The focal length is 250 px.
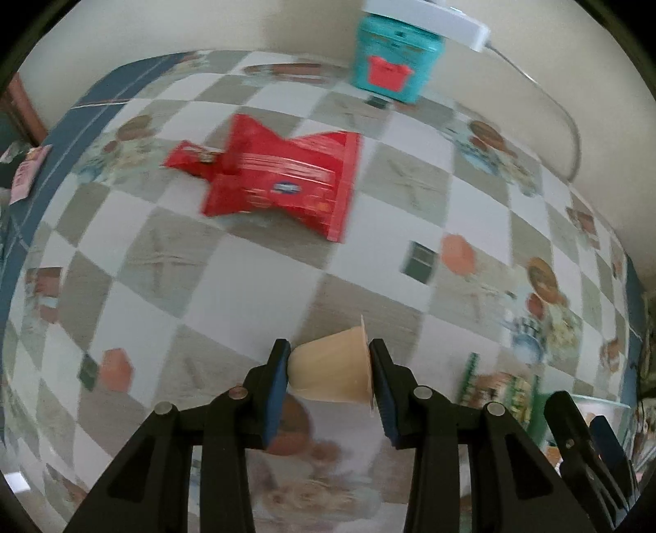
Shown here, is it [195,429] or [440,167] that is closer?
[195,429]

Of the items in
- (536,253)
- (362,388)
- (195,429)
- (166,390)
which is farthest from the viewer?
(536,253)

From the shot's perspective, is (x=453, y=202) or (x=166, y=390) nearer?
(x=166, y=390)

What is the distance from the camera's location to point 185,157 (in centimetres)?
13.9

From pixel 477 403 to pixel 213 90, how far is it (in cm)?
34.6

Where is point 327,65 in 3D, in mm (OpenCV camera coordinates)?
(1, -253, 215)

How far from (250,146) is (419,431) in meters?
0.144

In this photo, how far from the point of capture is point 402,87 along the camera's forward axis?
18.5cm

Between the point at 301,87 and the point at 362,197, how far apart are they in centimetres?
15.0

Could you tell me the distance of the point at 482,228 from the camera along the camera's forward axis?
16.4cm

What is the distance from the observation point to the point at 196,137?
0.544ft

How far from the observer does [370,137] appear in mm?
179

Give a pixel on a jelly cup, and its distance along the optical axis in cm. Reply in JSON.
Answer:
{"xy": [332, 369], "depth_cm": 9.7}

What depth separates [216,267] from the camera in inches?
5.41

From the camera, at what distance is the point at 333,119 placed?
0.182 metres

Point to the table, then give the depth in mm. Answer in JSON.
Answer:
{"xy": [254, 287], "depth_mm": 136}

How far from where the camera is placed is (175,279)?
0.435ft

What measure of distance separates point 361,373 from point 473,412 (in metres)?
0.045

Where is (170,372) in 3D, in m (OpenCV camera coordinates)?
(-0.089, 0.052, 0.117)
